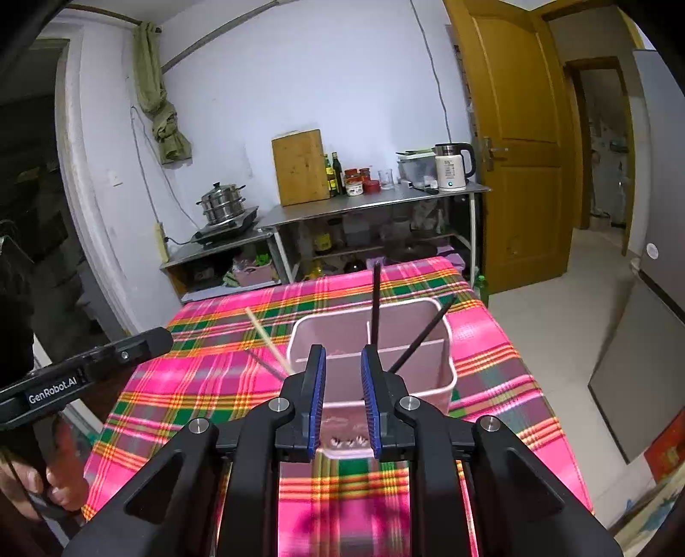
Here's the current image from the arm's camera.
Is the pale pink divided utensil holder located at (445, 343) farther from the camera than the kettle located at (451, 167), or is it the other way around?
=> The kettle is further away.
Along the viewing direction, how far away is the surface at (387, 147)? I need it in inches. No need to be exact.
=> It's about 57 inches away.
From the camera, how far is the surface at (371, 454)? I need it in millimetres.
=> Approximately 257 millimetres.
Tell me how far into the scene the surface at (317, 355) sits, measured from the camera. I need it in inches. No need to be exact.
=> 4 inches, roughly.
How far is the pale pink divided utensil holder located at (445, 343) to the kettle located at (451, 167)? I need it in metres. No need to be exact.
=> 1.14 metres
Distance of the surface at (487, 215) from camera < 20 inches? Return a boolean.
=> False
